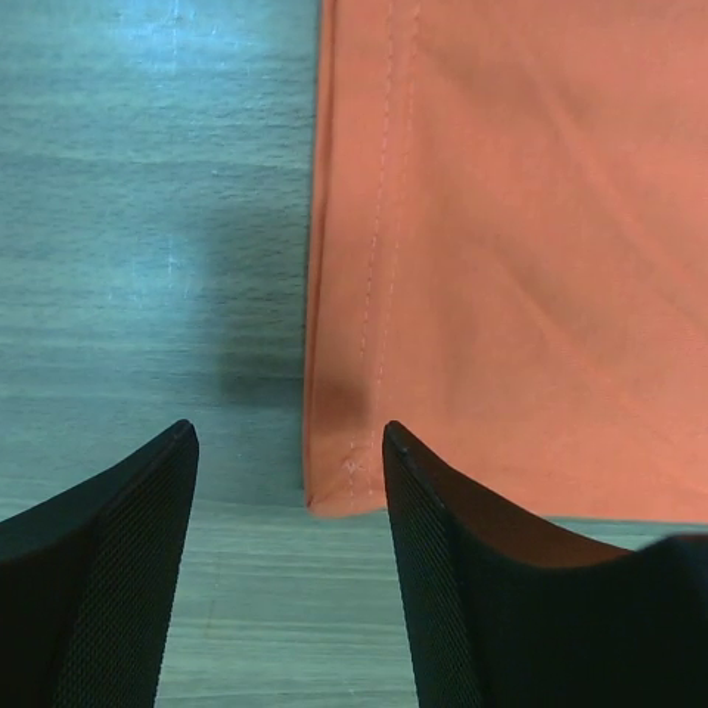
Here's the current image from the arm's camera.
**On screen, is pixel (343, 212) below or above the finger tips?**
Above

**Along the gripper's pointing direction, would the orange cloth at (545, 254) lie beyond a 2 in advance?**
Nope

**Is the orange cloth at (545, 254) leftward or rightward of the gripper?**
Right

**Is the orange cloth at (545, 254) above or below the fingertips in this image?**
Above

